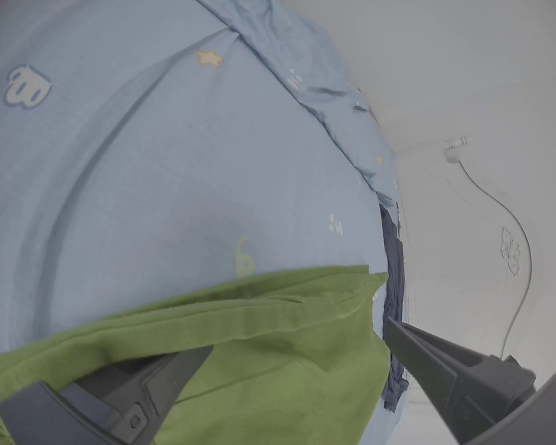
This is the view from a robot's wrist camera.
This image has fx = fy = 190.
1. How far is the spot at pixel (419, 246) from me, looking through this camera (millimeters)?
roughly 804 millimeters
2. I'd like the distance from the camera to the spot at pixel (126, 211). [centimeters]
roughly 10.5 centimeters
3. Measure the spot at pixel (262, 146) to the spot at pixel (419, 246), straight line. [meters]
roughly 0.967 meters
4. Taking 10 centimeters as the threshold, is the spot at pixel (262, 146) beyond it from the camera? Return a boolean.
true
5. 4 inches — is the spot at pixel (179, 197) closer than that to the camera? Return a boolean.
false
